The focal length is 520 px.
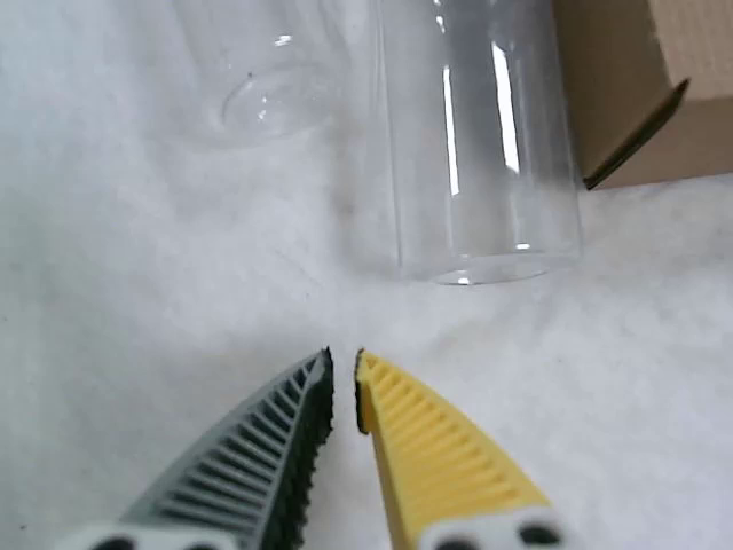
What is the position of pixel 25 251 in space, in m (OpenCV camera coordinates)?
(-0.099, -0.006, 0.156)

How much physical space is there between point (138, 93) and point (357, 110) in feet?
0.223

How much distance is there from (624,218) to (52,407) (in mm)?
176

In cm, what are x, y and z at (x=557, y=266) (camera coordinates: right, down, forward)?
(5.7, -0.2, 14.9)

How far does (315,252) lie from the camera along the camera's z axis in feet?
0.502

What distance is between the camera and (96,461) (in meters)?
0.152

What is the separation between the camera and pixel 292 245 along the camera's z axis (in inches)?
6.05

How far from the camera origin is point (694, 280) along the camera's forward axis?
0.486 feet

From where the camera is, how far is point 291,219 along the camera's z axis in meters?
0.154

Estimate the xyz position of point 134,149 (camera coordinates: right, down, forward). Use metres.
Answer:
(-0.068, -0.037, 0.158)

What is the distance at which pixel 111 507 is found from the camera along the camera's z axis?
0.494 ft

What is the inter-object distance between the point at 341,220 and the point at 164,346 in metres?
0.064

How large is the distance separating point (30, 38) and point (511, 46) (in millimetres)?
150

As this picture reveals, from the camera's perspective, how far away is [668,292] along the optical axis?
0.487ft

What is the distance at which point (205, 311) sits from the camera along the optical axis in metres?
0.154

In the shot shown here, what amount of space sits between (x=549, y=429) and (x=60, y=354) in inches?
5.67

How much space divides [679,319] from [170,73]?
16.7 cm

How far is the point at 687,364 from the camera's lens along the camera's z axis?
147 mm
